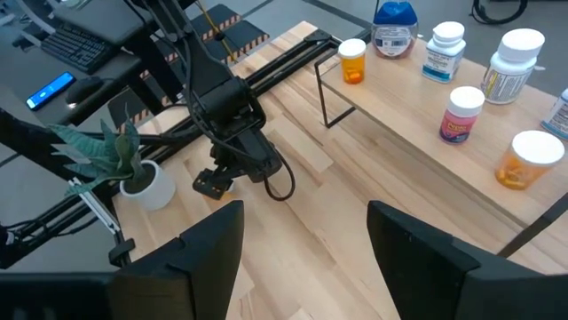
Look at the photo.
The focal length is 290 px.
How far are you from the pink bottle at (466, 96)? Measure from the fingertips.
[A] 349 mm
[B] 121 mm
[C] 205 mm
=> [A] 349 mm
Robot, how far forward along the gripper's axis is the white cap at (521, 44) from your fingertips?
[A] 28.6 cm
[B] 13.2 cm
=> [A] 28.6 cm
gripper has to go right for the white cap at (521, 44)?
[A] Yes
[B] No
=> [A] Yes
